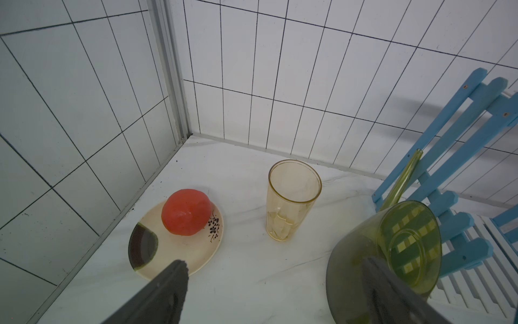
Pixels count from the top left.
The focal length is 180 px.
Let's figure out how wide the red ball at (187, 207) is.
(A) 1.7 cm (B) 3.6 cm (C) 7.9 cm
C
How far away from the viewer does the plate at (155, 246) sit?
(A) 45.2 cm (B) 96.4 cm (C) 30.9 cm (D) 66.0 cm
C
